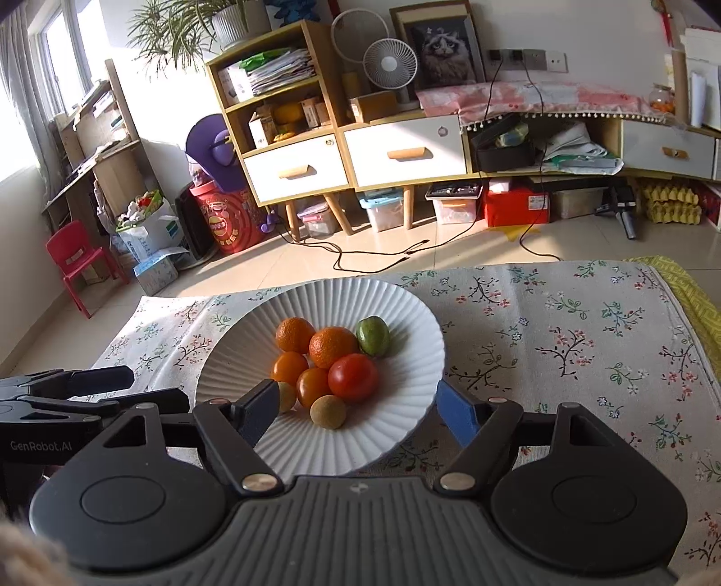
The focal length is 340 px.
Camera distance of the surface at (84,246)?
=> about 146.6 cm
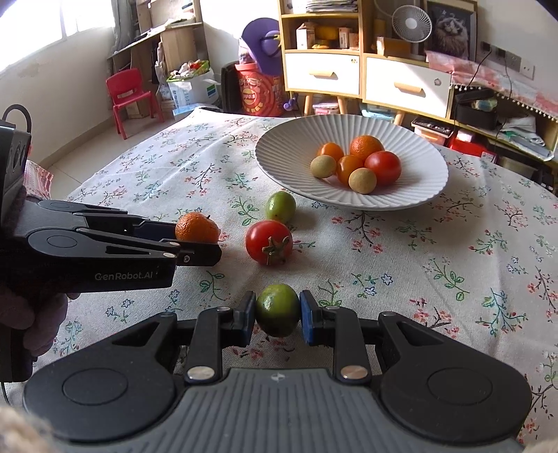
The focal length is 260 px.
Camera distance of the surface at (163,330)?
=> about 7.4 cm
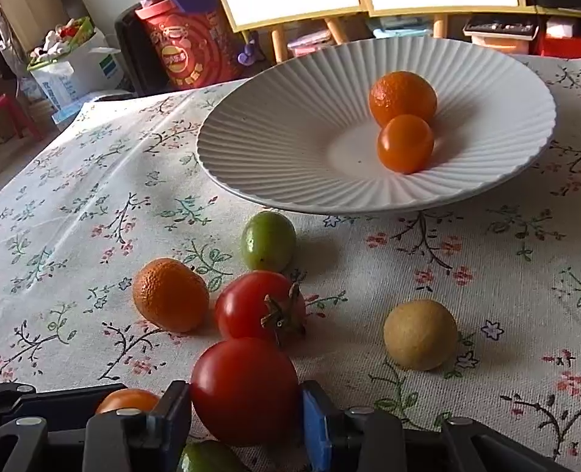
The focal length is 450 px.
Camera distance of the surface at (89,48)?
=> about 138.1 cm
